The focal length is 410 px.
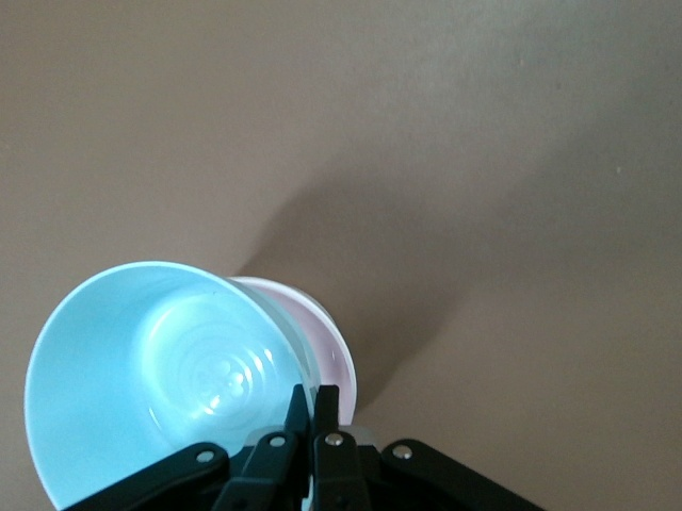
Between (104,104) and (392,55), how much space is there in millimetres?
179

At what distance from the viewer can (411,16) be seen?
0.758 ft

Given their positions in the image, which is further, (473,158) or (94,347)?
(473,158)

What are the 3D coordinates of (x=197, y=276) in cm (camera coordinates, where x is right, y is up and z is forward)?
(-5.8, -0.8, 16.3)

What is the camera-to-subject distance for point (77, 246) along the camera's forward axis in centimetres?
26.7

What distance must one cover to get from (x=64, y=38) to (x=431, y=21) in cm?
22.4

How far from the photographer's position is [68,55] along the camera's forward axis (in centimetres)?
25.4

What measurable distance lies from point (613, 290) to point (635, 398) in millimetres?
67

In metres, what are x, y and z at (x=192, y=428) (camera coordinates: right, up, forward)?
(-0.071, -0.080, 0.192)

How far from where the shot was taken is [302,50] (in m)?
0.240

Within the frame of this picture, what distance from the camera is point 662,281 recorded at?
0.763 feet

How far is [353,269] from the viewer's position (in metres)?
0.253

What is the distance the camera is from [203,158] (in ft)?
0.829

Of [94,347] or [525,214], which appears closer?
[94,347]

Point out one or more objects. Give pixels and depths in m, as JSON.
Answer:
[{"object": "blue bowl", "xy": [161, 373], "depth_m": 0.189}, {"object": "pink crescent", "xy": [339, 363], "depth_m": 0.247}]

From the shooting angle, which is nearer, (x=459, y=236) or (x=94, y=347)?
(x=94, y=347)

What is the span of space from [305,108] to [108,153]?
0.422 ft

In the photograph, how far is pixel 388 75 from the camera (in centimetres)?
23.7
